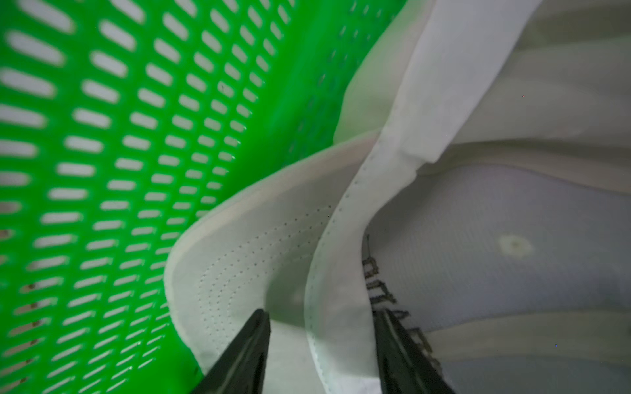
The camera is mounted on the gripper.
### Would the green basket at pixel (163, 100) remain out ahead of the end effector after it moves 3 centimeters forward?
Nope

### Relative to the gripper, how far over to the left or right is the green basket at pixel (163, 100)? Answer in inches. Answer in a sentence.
Measured sideways from the fingers, the position of the green basket at pixel (163, 100) is 2 inches to the left.

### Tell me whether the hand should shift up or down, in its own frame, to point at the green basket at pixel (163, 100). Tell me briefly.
You'd move up.

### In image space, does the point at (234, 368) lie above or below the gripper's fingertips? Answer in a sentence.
The point at (234, 368) appears below the gripper's fingertips in the image.

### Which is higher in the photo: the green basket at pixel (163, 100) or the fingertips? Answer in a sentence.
The green basket at pixel (163, 100) is higher in the photo.

